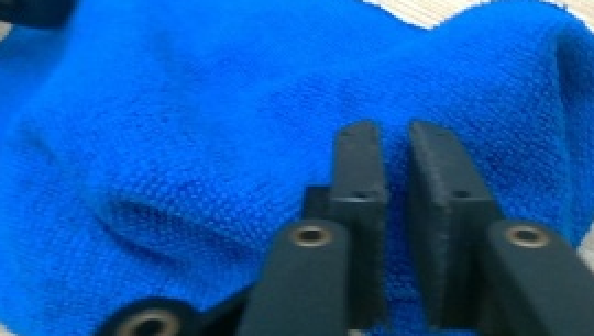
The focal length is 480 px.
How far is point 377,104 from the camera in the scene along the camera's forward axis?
0.120 meters

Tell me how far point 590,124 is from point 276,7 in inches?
4.70

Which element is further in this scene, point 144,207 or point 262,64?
point 262,64

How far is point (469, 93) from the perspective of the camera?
99 millimetres

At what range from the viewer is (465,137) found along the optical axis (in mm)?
100

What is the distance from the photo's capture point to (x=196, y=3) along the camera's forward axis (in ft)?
0.651

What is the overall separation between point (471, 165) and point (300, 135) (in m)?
0.057

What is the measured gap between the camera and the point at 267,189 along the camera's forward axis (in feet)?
0.343

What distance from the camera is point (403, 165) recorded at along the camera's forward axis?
0.102 metres

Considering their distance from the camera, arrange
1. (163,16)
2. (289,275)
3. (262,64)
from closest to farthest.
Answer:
(289,275) → (262,64) → (163,16)

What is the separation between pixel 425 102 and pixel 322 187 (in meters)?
0.036

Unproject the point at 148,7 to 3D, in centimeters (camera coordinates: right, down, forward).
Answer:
(-5.8, -6.3, 19.1)

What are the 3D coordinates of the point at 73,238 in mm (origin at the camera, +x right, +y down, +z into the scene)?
(-54, 17, 125)

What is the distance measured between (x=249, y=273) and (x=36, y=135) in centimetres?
7.8

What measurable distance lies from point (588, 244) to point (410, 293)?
0.063 m

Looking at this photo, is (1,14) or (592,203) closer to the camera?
(592,203)

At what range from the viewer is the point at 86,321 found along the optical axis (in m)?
0.115

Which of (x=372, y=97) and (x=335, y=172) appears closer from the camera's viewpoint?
(x=335, y=172)

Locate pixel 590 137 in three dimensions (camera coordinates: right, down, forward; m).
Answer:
(0.072, -0.007, 0.109)

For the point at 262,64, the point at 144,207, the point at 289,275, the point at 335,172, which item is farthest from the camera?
the point at 262,64

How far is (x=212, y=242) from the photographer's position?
0.370ft

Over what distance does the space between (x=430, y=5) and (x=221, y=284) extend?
12.9 centimetres

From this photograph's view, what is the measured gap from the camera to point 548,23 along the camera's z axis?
0.307 ft
